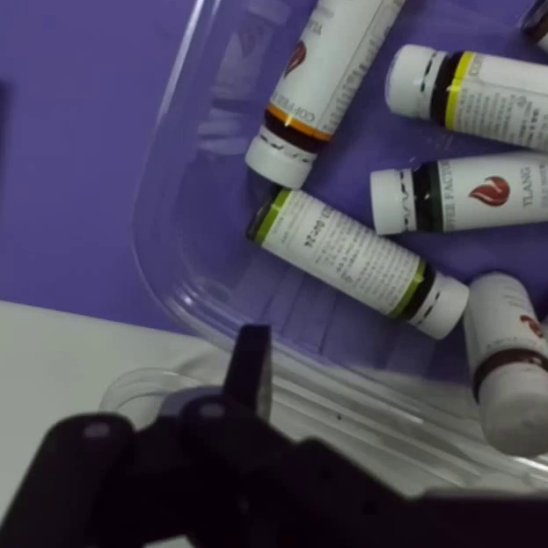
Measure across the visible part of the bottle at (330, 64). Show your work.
Actual size ~ 2.3 cm
Edge pixels: (296, 46), (361, 81)
Size in pixels = sqrt((361 - 296)**2 + (81 - 46)**2) = 74 px
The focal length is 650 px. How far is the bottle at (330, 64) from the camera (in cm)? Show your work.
Depth = focal length * actual size / size in pixels = 650 * 2.3 / 74 = 20.2 cm
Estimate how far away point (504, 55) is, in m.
0.213
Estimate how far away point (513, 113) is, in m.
0.189
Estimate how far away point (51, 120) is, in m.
0.235
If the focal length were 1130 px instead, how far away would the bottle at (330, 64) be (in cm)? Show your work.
Depth = focal length * actual size / size in pixels = 1130 * 2.3 / 74 = 35.1 cm
